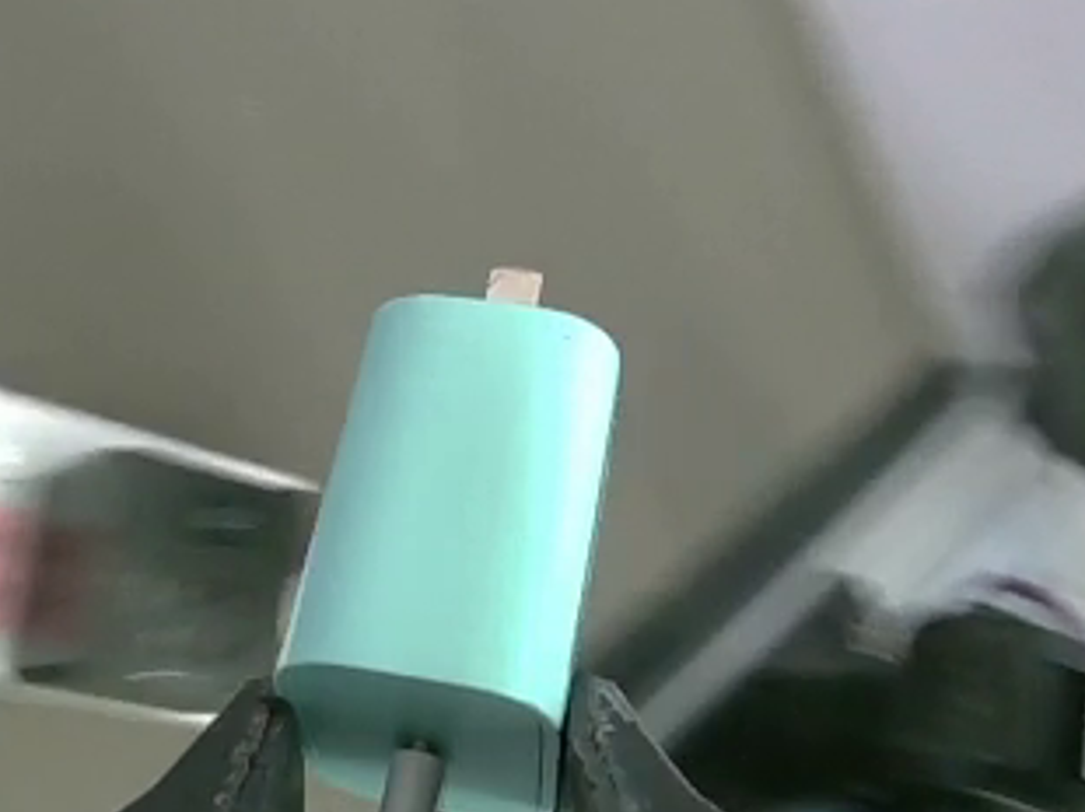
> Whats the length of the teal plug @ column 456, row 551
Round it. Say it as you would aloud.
four centimetres
